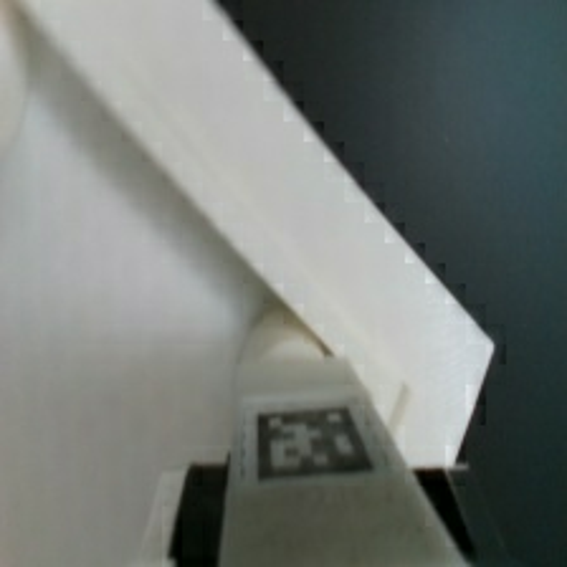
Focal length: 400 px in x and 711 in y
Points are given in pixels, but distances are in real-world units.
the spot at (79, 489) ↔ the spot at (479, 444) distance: 150mm
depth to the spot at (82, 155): 130mm
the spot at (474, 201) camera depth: 149mm
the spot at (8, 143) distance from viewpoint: 127mm
